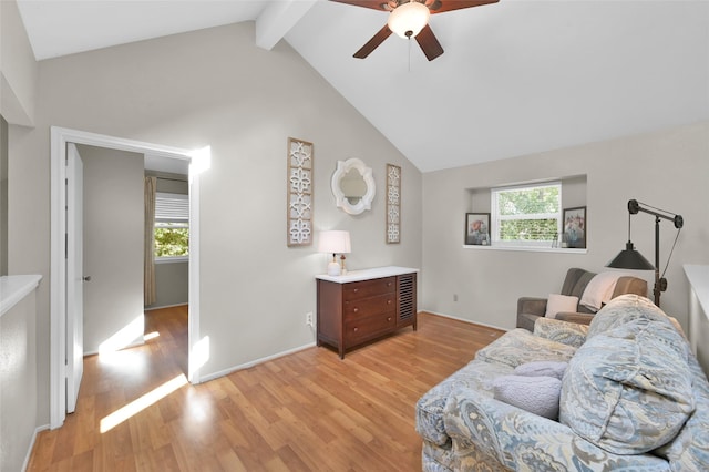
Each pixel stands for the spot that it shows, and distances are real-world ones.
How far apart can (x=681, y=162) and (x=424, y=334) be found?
302cm

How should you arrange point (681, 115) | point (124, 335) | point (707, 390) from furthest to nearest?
point (124, 335), point (681, 115), point (707, 390)

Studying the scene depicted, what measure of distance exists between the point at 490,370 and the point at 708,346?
3.21ft

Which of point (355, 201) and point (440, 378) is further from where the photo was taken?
point (355, 201)

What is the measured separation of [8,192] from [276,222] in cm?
180

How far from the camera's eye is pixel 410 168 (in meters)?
4.58

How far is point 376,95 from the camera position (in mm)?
3525

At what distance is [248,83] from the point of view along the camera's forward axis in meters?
2.84

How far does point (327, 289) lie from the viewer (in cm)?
319

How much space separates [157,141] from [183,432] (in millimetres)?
2111

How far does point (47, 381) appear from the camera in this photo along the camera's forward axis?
1.92 metres

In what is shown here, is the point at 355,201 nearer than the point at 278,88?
No

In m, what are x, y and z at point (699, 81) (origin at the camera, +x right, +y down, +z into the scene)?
(2.68, -1.20, 2.29)

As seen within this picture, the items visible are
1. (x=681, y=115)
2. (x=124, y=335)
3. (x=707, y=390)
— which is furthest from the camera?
(x=124, y=335)

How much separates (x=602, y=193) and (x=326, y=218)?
2.97 meters

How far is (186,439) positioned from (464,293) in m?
3.60

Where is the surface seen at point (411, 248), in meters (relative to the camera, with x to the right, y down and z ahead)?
(0.89, 0.20, 4.57)

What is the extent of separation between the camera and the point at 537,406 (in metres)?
1.10

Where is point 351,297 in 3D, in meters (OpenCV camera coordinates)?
(-0.03, 0.64, 3.06)

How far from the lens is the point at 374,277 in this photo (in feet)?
10.7

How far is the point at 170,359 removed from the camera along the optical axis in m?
2.99

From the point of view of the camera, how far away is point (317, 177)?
338 cm
